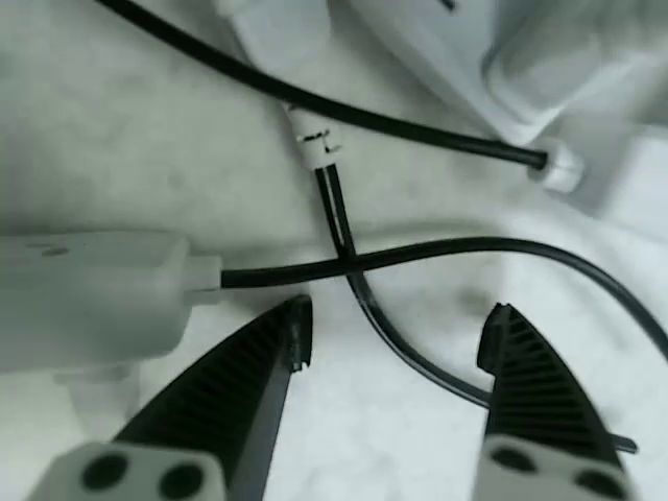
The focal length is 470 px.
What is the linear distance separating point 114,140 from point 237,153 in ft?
0.087

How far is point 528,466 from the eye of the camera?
0.073m

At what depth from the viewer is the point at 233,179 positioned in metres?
0.109

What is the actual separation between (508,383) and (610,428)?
73 mm

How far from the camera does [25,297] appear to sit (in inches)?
3.43

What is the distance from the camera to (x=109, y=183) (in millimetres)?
107

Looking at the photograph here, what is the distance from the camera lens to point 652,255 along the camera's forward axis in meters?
0.127

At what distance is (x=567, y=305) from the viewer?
128 mm

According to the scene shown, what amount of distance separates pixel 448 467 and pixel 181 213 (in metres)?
0.106

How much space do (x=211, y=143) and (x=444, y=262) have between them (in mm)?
64

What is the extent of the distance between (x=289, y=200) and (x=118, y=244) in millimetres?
39

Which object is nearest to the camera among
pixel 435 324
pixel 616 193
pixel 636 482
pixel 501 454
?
pixel 501 454

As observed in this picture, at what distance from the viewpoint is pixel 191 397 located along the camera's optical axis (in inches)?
3.63

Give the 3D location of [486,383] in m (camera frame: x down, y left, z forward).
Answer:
(0.038, -0.041, 0.134)

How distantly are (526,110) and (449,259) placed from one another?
0.137ft

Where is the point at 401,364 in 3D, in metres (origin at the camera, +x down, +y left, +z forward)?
(0.031, -0.016, 0.129)

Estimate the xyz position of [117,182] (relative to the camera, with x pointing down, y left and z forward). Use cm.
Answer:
(-1.6, 5.1, 10.7)

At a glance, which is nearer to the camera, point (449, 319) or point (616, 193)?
point (616, 193)

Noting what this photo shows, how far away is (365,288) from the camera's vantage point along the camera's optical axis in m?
0.119

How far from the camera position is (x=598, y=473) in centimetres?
7.2

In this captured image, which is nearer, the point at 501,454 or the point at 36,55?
the point at 501,454

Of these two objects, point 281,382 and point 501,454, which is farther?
point 281,382

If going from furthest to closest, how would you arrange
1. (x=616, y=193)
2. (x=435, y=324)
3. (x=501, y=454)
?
(x=435, y=324) → (x=616, y=193) → (x=501, y=454)
